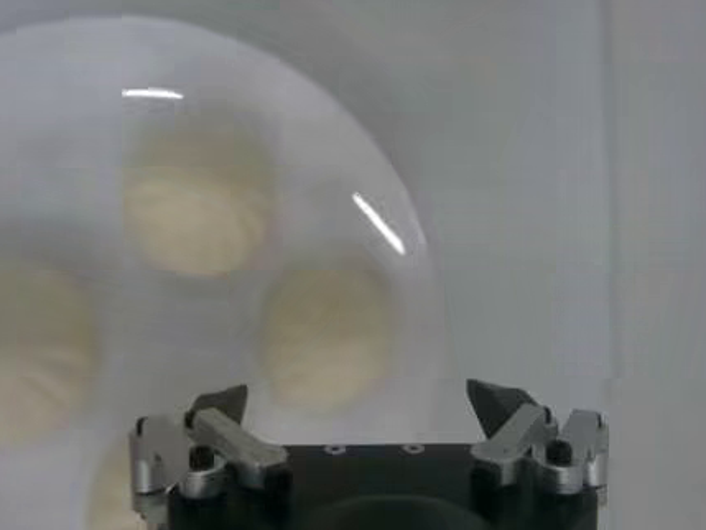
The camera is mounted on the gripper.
**Distance between the spot at column 619, row 63 and the spot at column 670, row 282 please
(in millimeters) A rough figure will do. Answer in a sentence.**
Measured point to point, the spot at column 619, row 63 and the spot at column 670, row 282 are 199 mm apart.

**From the camera's point of view, which is nearer: the spot at column 394, row 354 or the spot at column 660, row 460? Answer in a sentence.**
Looking at the spot at column 394, row 354 and the spot at column 660, row 460, what sits nearer the lens is the spot at column 394, row 354.

**Compute the depth of the spot at column 509, row 308 in camera coordinates. (in millimeters) A rough figure will do. Answer in a sentence.**
Seen from the camera, the spot at column 509, row 308 lies at a depth of 402 mm.

**For this image, determine the depth of the spot at column 670, row 282. (in millimeters) A rough figure will do. Answer in a sentence.**
The camera depth at the spot at column 670, row 282 is 483 mm.

**Quick one: depth of the spot at column 619, row 63? (in millimeters) A rough figure will do. Answer in a sentence.**
The depth of the spot at column 619, row 63 is 487 mm.

**What distance separates the spot at column 535, row 74 from the camera? (in millimeters) A rough figure will do. Answer in a sentence.**
Seen from the camera, the spot at column 535, row 74 lies at a depth of 439 mm.

**How far from the camera would you say the spot at column 696, row 336 is? (in millimeters) A rough figure will do. Answer in a sentence.**
The range from the camera to the spot at column 696, row 336 is 487 mm.

